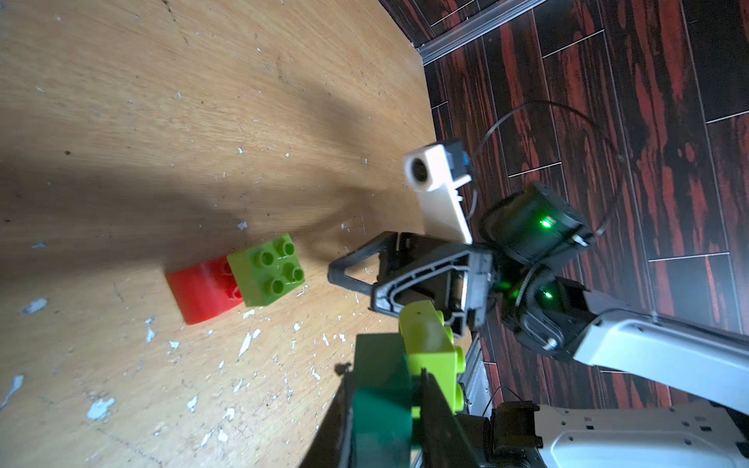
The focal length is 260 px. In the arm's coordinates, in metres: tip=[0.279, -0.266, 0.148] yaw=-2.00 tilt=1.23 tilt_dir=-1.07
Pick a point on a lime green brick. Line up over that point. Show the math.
Lime green brick: at (266, 270)
Spot straight below the gripper: (383, 385)
Error right in the image ≈ -0.001 m
Error up in the image ≈ 0.052 m
Image right, in the arm's axes = (cos(yaw), sin(yaw)) = (cos(-2.00), sin(-2.00)) = (-0.416, -0.909)
Image up, in the arm's axes = (-sin(yaw), cos(yaw)) = (0.909, -0.416)
Move = error right × image right + error up × image up = -0.001 × (-0.416, -0.909) + 0.052 × (0.909, -0.416) = (0.048, -0.021) m
Target = tip + move = (0.279, -0.266) + (0.048, -0.021) = (0.327, -0.287) m
Length of the move = √(0.048² + (-0.021)²) = 0.052 m
Already lined up (within 0.02 m)? 0.052 ≥ 0.02, so no
